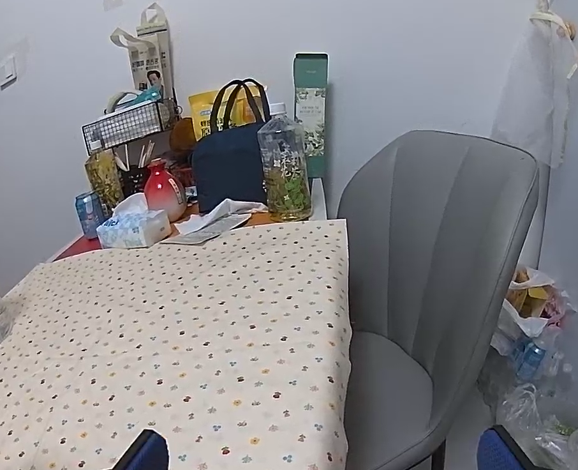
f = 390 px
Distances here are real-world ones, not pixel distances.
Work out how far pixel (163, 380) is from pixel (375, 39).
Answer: 1.030 m or so.
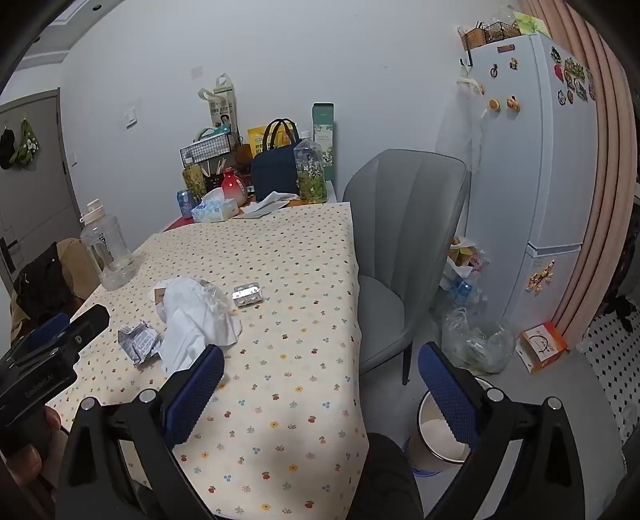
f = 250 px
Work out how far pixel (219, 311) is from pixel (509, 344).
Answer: 1.005 m or so.
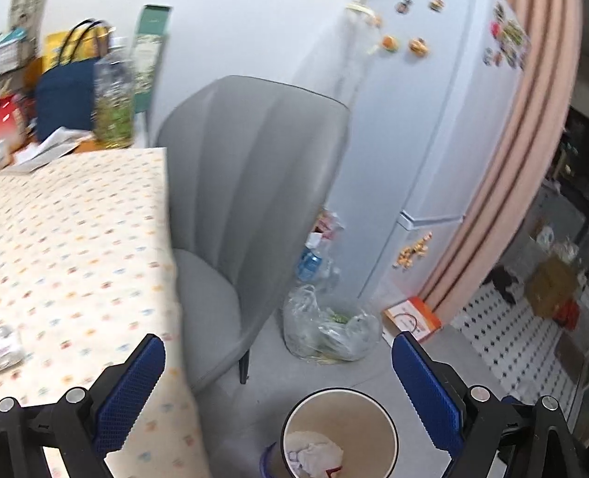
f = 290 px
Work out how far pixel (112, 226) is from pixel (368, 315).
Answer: 0.819 m or so.
